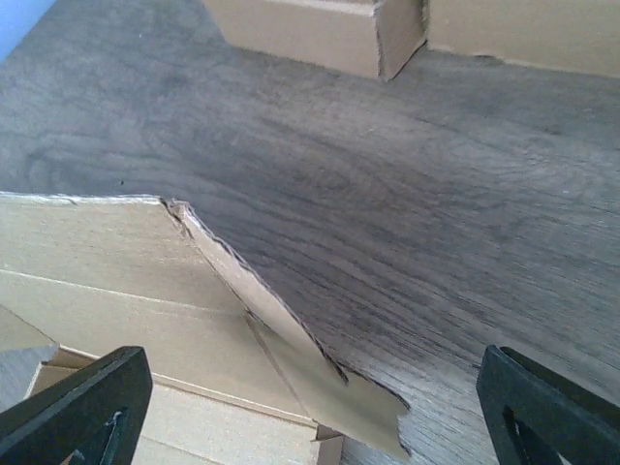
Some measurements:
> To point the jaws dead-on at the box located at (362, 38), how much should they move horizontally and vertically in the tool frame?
34mm to the right; 84mm up
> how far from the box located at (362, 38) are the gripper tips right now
249mm
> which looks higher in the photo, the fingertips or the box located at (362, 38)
the box located at (362, 38)
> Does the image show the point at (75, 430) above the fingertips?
no
